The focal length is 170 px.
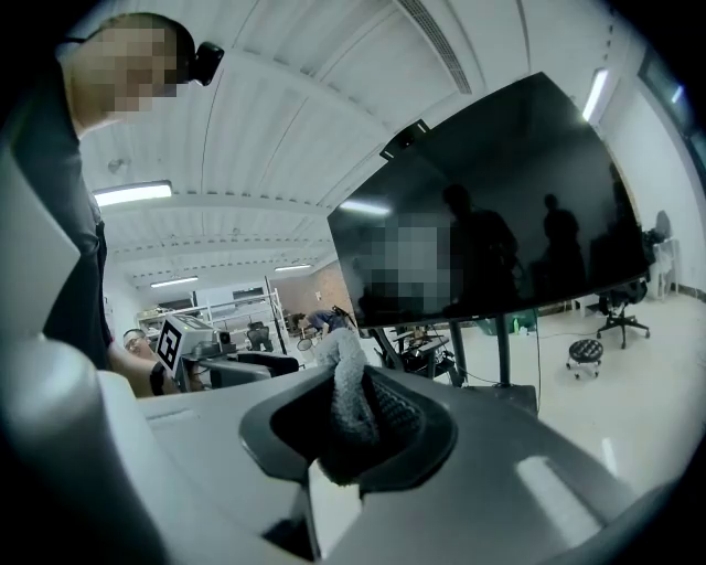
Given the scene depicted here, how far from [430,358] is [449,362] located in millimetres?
271

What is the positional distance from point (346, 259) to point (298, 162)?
171.2 cm

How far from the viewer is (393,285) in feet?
2.41

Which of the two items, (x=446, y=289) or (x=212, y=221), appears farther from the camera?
(x=212, y=221)

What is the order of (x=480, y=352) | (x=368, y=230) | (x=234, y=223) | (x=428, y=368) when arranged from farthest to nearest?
(x=234, y=223) > (x=480, y=352) > (x=428, y=368) > (x=368, y=230)

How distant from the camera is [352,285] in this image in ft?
3.02

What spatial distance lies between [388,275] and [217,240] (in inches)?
136.96

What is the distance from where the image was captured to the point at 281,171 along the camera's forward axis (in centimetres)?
179.3

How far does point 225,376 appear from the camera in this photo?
12.8cm

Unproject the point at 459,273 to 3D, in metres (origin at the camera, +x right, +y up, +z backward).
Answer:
(0.368, 0.037, -0.526)

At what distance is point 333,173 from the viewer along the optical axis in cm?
212.0

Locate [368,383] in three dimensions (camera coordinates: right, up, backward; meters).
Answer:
(0.009, -0.058, -0.089)

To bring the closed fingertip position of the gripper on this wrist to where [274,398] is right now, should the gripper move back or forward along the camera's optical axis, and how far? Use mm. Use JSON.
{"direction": "back", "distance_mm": 49}

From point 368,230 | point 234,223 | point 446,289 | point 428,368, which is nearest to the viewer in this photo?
point 446,289

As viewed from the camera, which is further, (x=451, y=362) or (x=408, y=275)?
(x=451, y=362)

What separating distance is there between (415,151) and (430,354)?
3.985ft

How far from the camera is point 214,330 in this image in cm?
20.9

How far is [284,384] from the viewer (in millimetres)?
70

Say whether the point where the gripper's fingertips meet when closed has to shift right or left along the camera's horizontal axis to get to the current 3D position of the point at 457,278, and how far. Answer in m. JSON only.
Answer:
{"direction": "right", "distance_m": 0.371}

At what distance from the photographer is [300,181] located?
2086 mm

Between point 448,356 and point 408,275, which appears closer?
point 408,275

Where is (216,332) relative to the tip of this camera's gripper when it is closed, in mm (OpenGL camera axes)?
(-203, -22, -102)

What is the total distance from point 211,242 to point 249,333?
2.04 metres

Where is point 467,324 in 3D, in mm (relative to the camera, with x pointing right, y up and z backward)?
(2234, -813, -2880)

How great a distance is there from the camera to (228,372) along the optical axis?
0.13 m

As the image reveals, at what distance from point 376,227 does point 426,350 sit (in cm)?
88.9

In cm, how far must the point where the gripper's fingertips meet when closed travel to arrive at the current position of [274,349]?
428.0
